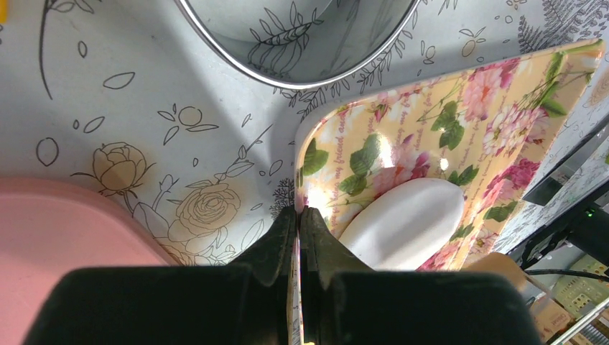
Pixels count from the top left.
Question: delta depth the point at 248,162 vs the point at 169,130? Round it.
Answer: The extra depth of the point at 248,162 over the point at 169,130 is 0.02 m.

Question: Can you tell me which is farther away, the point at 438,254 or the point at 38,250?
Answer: Of the point at 438,254 and the point at 38,250, the more distant from the viewpoint is the point at 438,254.

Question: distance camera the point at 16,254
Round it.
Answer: The point at 16,254 sits 0.10 m from the camera.

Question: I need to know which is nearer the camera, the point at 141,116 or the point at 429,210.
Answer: Of the two, the point at 141,116 and the point at 429,210, the one nearest the camera is the point at 141,116.

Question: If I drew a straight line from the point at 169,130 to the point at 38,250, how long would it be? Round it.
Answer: Measured point to point, the point at 169,130 and the point at 38,250 are 0.06 m apart.

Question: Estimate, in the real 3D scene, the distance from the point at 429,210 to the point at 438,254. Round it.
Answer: In the real scene, the point at 429,210 and the point at 438,254 are separated by 0.10 m, point to point.

